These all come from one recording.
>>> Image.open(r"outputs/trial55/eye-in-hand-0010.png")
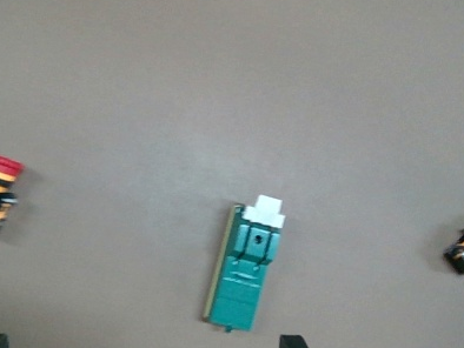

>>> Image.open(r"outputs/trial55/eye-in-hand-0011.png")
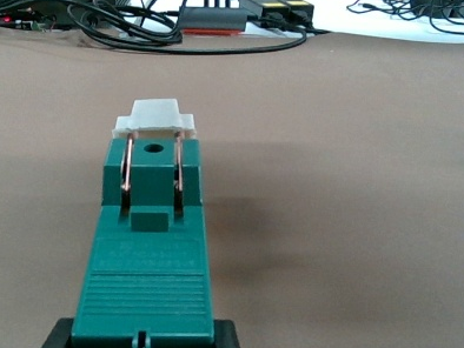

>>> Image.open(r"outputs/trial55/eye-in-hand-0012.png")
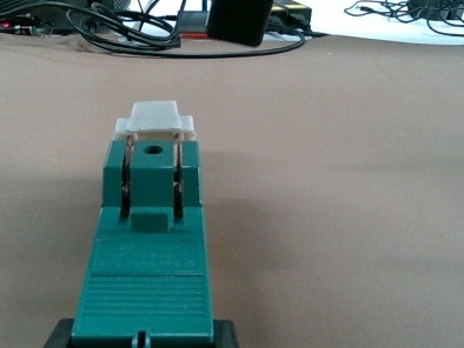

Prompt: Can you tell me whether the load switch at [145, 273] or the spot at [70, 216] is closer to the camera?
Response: the load switch at [145, 273]

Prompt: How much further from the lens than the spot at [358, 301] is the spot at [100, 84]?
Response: approximately 23.4 centimeters

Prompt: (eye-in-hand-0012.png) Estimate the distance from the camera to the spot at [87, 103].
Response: approximately 38.7 centimeters

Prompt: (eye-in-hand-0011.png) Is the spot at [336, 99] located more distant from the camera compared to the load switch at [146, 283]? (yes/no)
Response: yes

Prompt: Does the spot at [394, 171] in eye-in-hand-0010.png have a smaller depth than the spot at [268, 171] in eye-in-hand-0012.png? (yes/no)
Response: no

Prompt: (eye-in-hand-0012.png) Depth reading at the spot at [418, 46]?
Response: approximately 62.6 centimeters

